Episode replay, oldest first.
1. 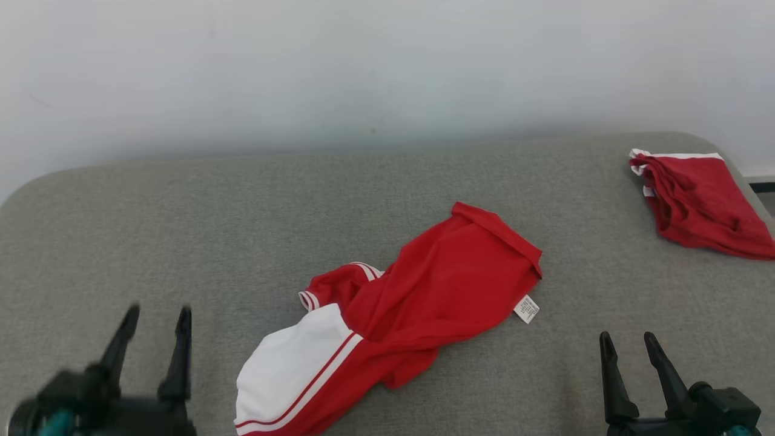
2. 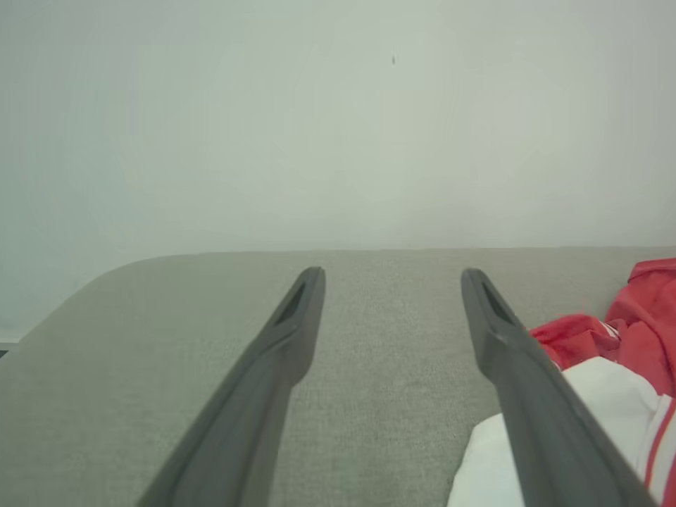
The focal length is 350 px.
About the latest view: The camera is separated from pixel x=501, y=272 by 394 millimetres.
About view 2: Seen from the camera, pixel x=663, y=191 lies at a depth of 604 millimetres.
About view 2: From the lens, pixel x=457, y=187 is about 608 millimetres away.
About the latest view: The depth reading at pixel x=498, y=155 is 585 millimetres.
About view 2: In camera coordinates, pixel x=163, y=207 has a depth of 624 millimetres.
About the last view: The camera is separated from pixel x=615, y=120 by 556 millimetres.
